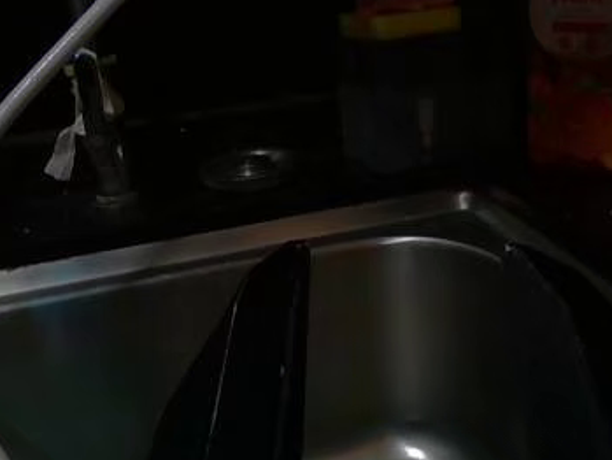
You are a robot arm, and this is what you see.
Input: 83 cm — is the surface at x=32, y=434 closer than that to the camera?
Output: Yes
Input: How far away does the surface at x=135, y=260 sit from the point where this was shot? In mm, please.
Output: About 478 mm from the camera.
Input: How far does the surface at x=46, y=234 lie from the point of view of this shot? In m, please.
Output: Estimated at 0.491 m.
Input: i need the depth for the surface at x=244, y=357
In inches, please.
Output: 3.1 in from the camera.
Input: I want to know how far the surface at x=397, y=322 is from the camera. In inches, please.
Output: Somewhere near 19.7 in.
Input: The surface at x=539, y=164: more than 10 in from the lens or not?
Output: Yes
